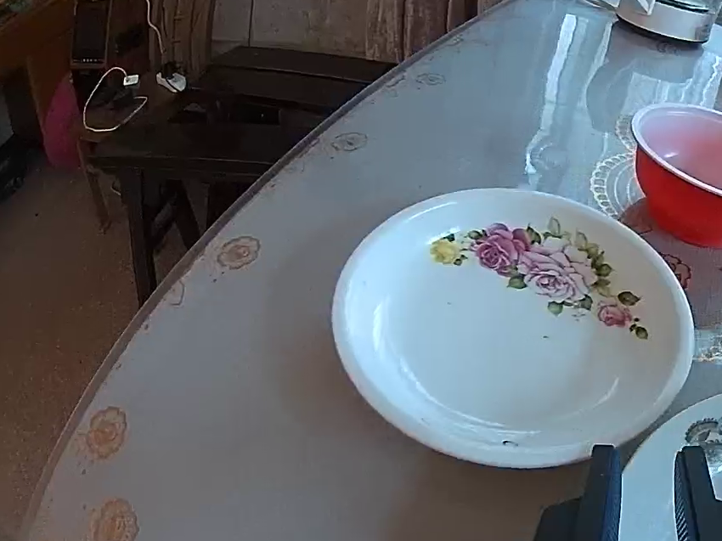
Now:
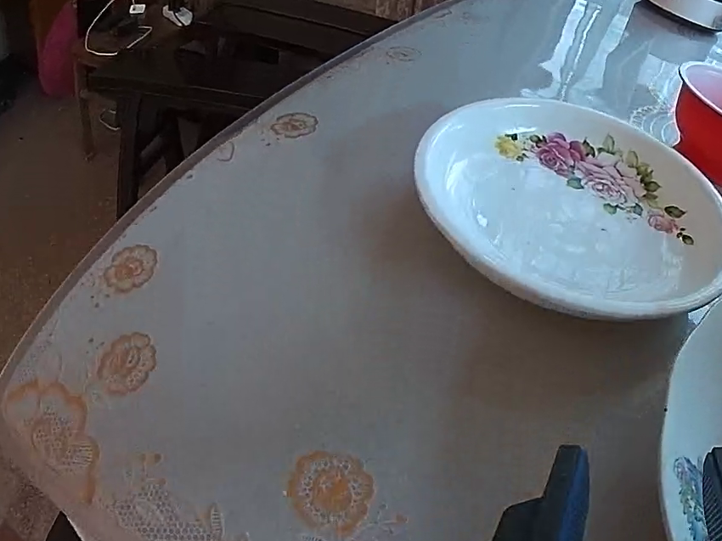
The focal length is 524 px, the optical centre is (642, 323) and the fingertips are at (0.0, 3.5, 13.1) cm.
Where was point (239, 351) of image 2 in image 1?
[205, 515]
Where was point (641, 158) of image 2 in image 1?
[590, 239]
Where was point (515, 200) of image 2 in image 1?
[450, 318]
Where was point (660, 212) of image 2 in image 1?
[613, 301]
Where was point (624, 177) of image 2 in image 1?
[574, 264]
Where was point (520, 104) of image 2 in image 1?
[454, 200]
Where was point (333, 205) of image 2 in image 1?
[276, 348]
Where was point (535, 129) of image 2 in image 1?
[473, 225]
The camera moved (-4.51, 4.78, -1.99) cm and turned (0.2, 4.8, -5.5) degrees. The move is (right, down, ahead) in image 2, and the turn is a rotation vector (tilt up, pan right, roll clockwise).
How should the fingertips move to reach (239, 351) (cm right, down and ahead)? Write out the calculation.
Match in image 1: (205, 515)
Lens distortion: too large to triangulate
Depth by eye ≈ 14.2 cm
Right of the camera ≈ -14.0 cm
Down from the camera ≈ 1.0 cm
Offset = (right, down, depth) − fingertips = (-14.0, 1.0, 14.2) − (0.0, 3.5, 13.1) = (-14.0, -2.5, 1.1) cm
Between the fingers? no
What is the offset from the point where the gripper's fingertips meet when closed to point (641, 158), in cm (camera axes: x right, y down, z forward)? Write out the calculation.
Match in image 1: (590, 239)
Lens distortion: small
Without the rotation = (590, 239) rotated by (-0.2, -4.8, 5.5) degrees = (554, 233)
Disparity in x = 554 − 641 = -87 px
Pixels from centre = 554 − 642 = -88 px
Depth = (focal length × move right − pixels from centre × move ahead) ÷ disparity = (524 × (-4.51) − (-88) × (-1.99)) ÷ (-87) = (-2363.24 − 175.12) ÷ (-87) = -2538.36 ÷ (-87) = 29.2 cm
Right of the camera ≈ 0.0 cm
Down from the camera ≈ -9.5 cm
Offset = (right, down, depth) − fingertips = (0.0, -9.5, 29.2) − (0.0, 3.5, 13.1) = (0.0, -13.0, 16.1) cm
Between the fingers? no
